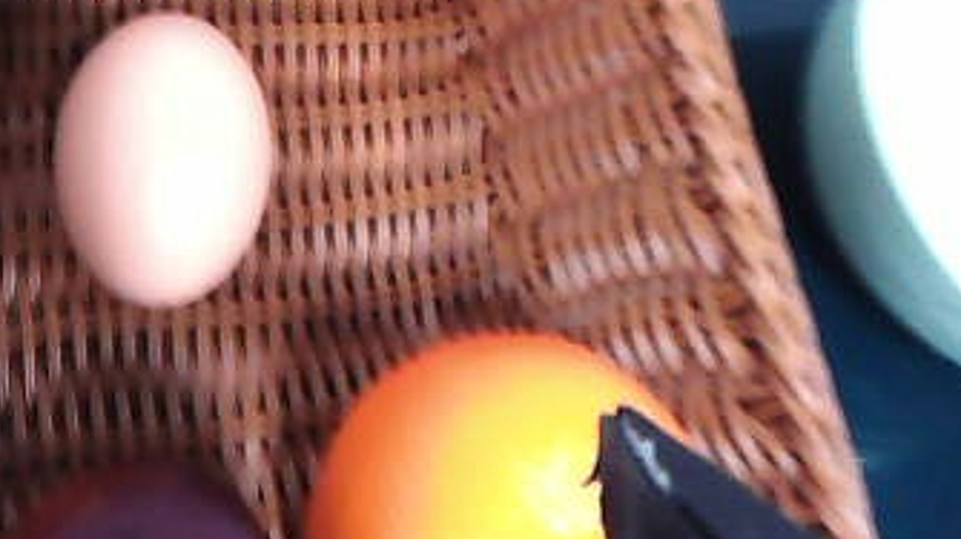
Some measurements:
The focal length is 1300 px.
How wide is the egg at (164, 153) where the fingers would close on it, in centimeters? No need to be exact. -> About 4 centimeters.
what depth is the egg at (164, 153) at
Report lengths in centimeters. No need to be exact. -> About 25 centimeters.
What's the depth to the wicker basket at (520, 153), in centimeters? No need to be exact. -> About 31 centimeters.
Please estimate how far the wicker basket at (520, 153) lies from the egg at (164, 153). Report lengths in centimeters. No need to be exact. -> About 10 centimeters.
